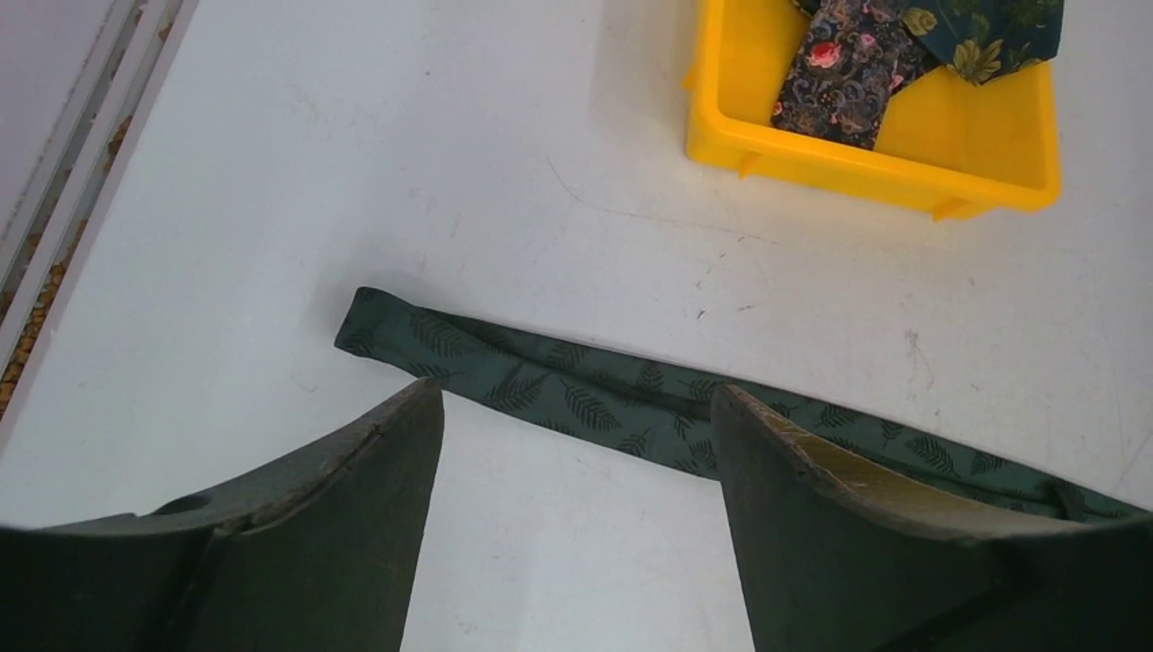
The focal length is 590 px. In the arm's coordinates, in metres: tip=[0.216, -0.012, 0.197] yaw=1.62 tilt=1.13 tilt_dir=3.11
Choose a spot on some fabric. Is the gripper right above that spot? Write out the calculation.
Fabric: at (622, 401)
Spot straight below the gripper: (517, 436)
Error right in the image ≈ 0.060 m
Error up in the image ≈ 0.019 m
Image right, in the arm's axes = (cos(yaw), sin(yaw)) = (cos(1.62), sin(1.62)) = (-0.049, 0.999)
Image up, in the arm's axes = (-sin(yaw), cos(yaw)) = (-0.999, -0.049)
Move = error right × image right + error up × image up = 0.060 × (-0.049, 0.999) + 0.019 × (-0.999, -0.049) = (-0.022, 0.059) m
Target = tip + move = (0.216, -0.012) + (-0.022, 0.059) = (0.194, 0.047) m
Distance to move = √((-0.022)² + 0.059²) = 0.063 m
Lined up (within 0.02 m)? 0.063 ≥ 0.02, so no
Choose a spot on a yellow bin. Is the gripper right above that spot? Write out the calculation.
Yellow bin: at (951, 175)
Spot straight below the gripper: (517, 436)
Error right in the image ≈ 0.258 m
Error up in the image ≈ 0.155 m
Image right, in the arm's axes = (cos(yaw), sin(yaw)) = (cos(1.62), sin(1.62)) = (-0.049, 0.999)
Image up, in the arm's axes = (-sin(yaw), cos(yaw)) = (-0.999, -0.049)
Move = error right × image right + error up × image up = 0.258 × (-0.049, 0.999) + 0.155 × (-0.999, -0.049) = (-0.167, 0.250) m
Target = tip + move = (0.216, -0.012) + (-0.167, 0.250) = (0.049, 0.238) m
Distance to move = √((-0.167)² + 0.250²) = 0.301 m
Lined up (within 0.02 m)? 0.301 ≥ 0.02, so no
